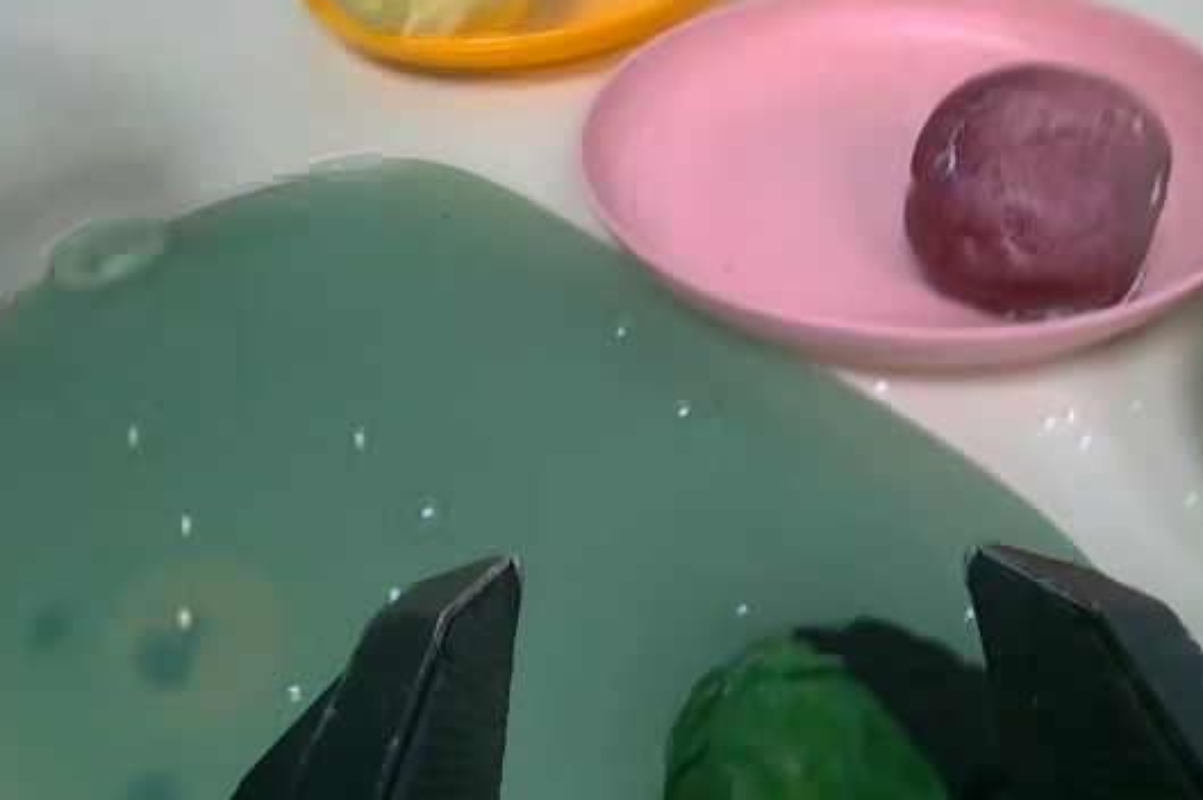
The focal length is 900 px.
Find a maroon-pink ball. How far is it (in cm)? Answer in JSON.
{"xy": [1040, 167], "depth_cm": 20.3}
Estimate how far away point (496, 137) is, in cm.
31.9
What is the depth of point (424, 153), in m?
0.32
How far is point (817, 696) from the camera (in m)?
0.12
